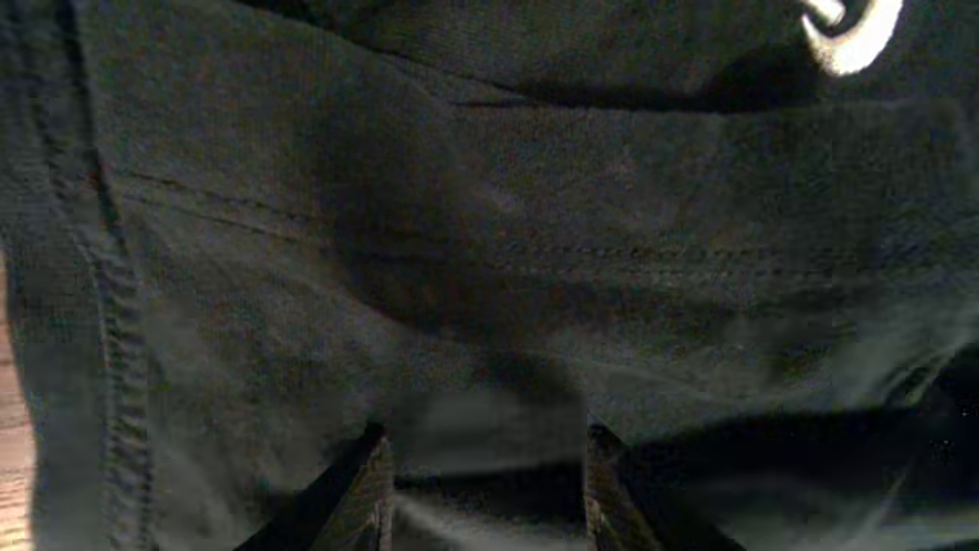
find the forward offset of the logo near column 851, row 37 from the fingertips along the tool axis I'd say 18 mm.
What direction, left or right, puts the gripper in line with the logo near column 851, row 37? Pretty sure it's right.
